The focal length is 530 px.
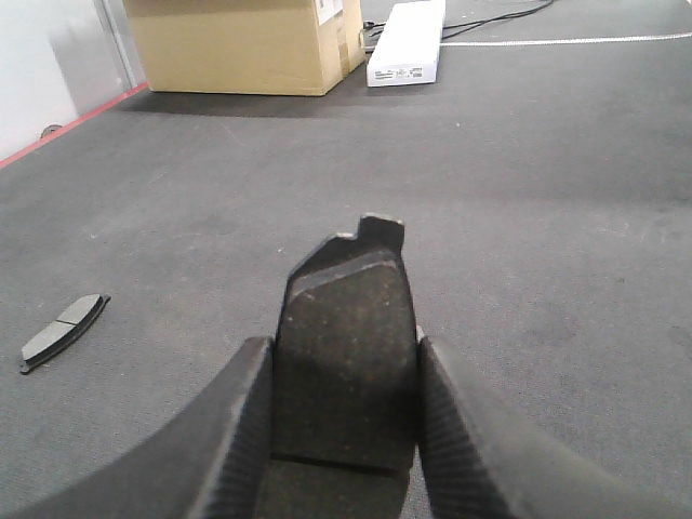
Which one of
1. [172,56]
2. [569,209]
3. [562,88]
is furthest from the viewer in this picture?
[172,56]

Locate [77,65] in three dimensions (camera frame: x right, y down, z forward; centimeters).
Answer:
(-60.7, -40.4, 122.4)

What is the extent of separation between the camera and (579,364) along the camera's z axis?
45.6cm

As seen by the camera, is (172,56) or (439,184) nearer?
(439,184)

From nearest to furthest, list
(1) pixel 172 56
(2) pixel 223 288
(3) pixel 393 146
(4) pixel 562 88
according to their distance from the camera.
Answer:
(2) pixel 223 288 → (3) pixel 393 146 → (4) pixel 562 88 → (1) pixel 172 56

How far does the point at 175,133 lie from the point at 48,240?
369mm

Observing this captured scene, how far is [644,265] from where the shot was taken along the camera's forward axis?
55.2cm

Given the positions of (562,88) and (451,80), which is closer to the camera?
(562,88)

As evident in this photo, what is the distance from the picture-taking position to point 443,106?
39.05 inches

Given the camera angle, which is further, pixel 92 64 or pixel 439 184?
pixel 92 64

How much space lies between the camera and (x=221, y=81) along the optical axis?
119.0 centimetres

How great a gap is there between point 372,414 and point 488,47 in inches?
51.00

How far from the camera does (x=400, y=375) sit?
11.3 centimetres

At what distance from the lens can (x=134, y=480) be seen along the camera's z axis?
6.8cm

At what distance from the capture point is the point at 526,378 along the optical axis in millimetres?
451

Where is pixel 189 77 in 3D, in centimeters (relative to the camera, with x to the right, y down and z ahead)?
(-35.1, -37.5, 121.6)

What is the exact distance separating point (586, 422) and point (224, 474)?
1.333ft

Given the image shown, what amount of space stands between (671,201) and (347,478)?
667mm

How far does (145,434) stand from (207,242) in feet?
0.95

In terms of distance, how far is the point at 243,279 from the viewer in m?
0.62

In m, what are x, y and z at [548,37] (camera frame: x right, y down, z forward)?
(0.475, -0.480, 1.255)

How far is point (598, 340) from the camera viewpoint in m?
0.48

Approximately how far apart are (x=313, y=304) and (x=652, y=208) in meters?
0.64
